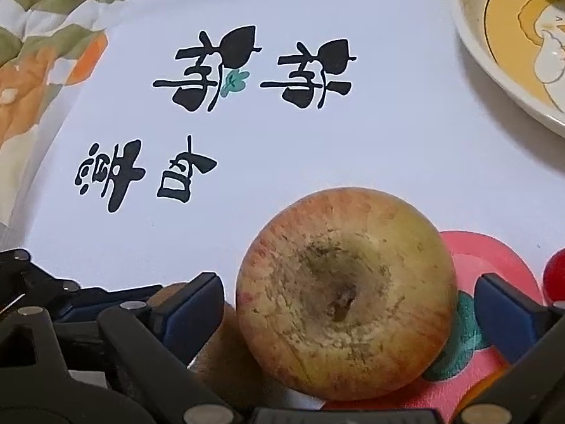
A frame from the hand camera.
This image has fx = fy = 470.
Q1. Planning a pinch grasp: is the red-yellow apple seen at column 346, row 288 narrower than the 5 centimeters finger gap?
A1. No.

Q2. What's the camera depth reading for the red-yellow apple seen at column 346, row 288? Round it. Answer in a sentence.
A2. The red-yellow apple seen at column 346, row 288 lies at roughly 14 centimeters from the camera.

